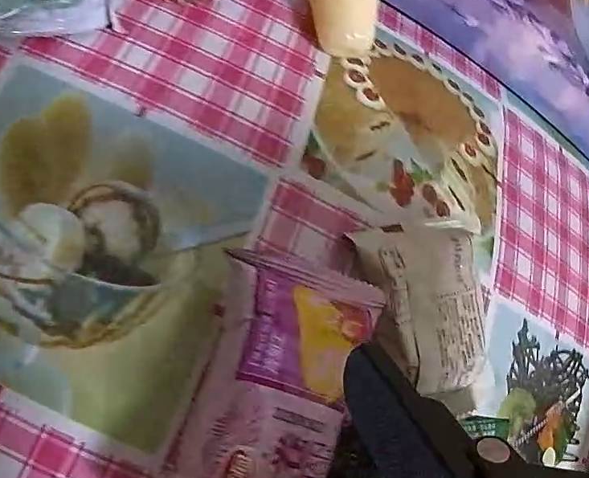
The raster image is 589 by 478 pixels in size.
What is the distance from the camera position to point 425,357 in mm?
188

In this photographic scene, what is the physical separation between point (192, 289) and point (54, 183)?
0.064m

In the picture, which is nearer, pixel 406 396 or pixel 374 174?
pixel 406 396

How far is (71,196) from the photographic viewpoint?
6.47 inches

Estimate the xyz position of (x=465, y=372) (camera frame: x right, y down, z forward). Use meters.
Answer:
(0.075, 0.055, 0.196)

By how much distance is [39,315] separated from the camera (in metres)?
0.149

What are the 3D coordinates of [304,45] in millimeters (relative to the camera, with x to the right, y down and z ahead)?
(8, -94, 232)

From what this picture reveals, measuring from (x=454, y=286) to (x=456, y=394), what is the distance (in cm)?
4.5

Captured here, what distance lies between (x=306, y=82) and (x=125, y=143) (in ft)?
0.303

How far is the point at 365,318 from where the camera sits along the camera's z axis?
170mm

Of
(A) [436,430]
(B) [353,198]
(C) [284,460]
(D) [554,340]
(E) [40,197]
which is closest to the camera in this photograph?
(A) [436,430]

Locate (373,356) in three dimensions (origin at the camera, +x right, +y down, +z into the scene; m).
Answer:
(0.019, 0.026, 0.110)

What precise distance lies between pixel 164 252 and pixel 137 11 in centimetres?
11.4

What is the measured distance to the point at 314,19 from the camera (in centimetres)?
22.4

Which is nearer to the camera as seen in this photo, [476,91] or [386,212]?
[386,212]

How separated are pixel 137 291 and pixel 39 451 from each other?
0.217 ft

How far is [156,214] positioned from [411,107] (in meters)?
0.147

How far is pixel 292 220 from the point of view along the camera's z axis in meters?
0.199

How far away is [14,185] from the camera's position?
0.156 meters

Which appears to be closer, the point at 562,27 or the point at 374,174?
the point at 374,174

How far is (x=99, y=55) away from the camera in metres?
0.185

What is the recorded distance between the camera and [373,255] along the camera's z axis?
0.195 meters

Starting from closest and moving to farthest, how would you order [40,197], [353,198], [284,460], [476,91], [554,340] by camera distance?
[284,460]
[40,197]
[353,198]
[554,340]
[476,91]
